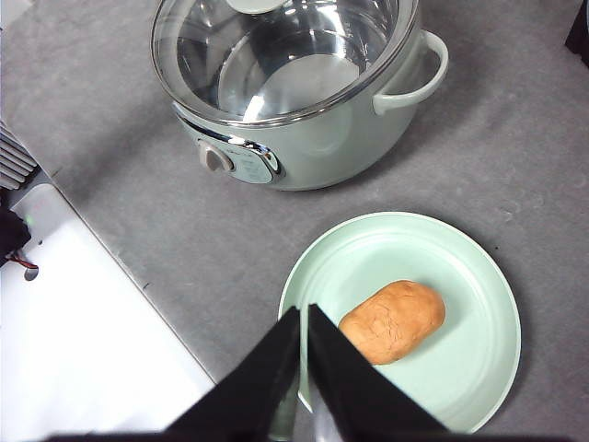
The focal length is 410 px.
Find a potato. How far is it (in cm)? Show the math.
Location: (389, 324)
Edge pixels: (375, 292), (415, 347)
Apparent size = sqrt((415 - 375)^2 + (347 - 292)^2) = 68 px
Physical size: about 5.2 cm
Distance = focal length * physical size / apparent size = 410 * 5.2 / 68 = 31.4 cm
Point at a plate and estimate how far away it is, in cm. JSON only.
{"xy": [458, 375], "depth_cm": 34.6}
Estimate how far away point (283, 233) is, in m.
0.438
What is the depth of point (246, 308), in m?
0.417
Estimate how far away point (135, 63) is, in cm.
58.9
